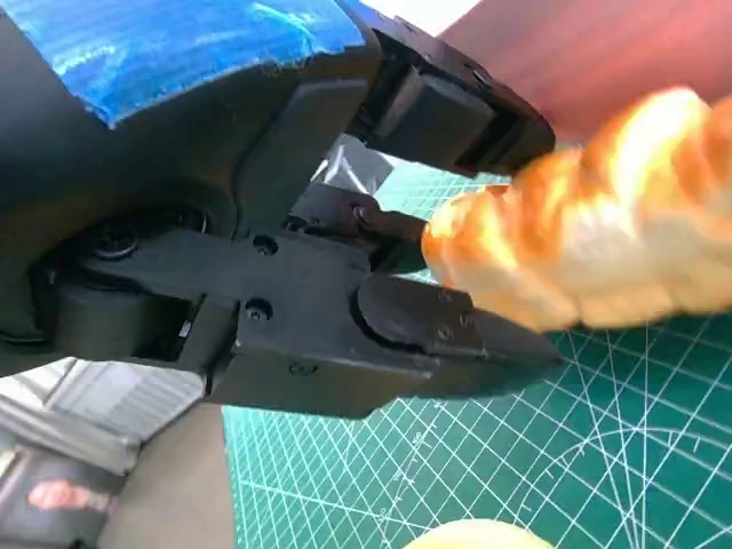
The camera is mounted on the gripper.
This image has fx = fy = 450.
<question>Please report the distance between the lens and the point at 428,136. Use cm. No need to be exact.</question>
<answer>10 centimetres.</answer>
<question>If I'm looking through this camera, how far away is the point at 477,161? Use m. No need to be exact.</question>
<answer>0.12 metres.</answer>
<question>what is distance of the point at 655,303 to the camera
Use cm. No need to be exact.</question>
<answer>10 centimetres.</answer>
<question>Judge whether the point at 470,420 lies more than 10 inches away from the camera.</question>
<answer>No.</answer>
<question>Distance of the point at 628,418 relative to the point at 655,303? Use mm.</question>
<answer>38 millimetres.</answer>
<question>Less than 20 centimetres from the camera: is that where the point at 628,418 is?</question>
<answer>Yes.</answer>
